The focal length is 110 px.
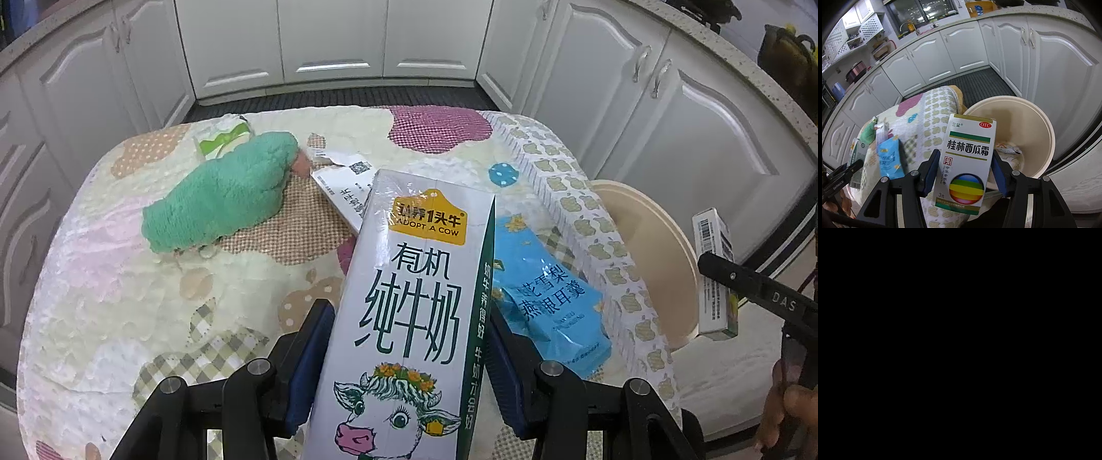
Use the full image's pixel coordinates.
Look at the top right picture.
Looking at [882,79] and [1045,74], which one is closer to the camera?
[1045,74]

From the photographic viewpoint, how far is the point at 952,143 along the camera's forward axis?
0.104m

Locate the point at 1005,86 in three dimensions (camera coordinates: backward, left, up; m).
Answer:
(-0.996, -0.443, 0.386)

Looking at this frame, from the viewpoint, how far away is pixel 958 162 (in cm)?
9.7

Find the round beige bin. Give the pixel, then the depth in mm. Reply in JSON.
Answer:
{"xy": [1040, 133], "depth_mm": 256}

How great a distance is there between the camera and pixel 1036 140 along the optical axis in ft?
0.963

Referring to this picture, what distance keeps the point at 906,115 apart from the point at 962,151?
0.265 metres

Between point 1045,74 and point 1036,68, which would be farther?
point 1036,68

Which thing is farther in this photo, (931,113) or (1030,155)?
(1030,155)

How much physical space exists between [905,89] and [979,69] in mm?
1122

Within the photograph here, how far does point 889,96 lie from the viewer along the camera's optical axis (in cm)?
117.9

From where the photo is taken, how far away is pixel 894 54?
955 millimetres

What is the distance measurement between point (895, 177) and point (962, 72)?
57.59 inches

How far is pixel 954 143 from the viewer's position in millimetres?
104

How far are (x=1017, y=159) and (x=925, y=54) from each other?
1404 mm

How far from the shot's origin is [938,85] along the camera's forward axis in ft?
4.661

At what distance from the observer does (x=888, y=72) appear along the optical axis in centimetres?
112.9

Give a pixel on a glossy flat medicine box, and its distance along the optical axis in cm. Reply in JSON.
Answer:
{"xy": [967, 157], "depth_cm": 9.8}

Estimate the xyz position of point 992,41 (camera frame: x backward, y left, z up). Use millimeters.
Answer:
(-812, -291, 822)
